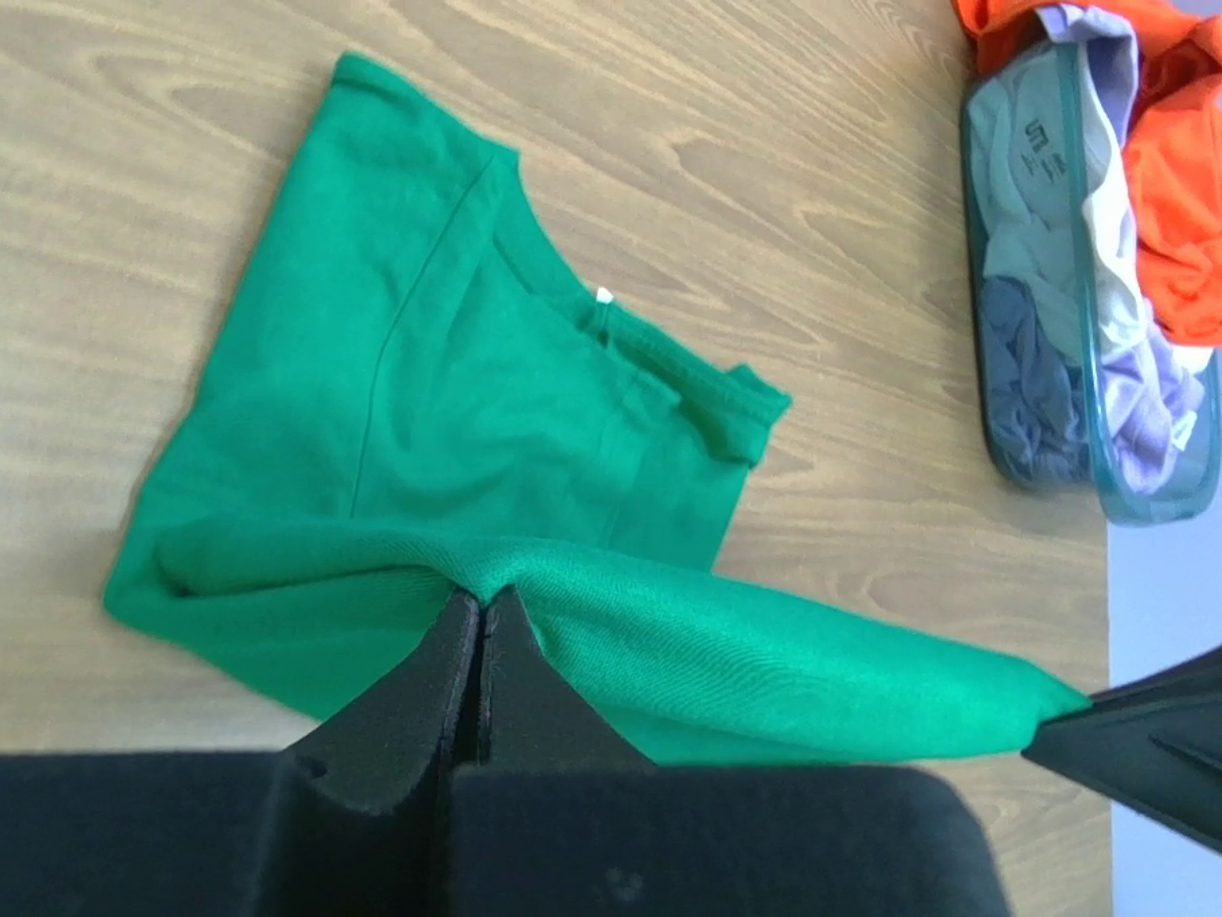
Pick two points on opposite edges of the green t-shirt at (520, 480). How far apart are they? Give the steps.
Physical size: about 29.0 cm
Edge pixels: (224, 329), (1028, 740)
Apparent size = sqrt((1028 - 224)^2 + (740 - 329)^2) = 903 px
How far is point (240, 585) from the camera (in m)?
0.242
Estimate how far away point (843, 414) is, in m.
0.514
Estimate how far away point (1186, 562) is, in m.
0.712
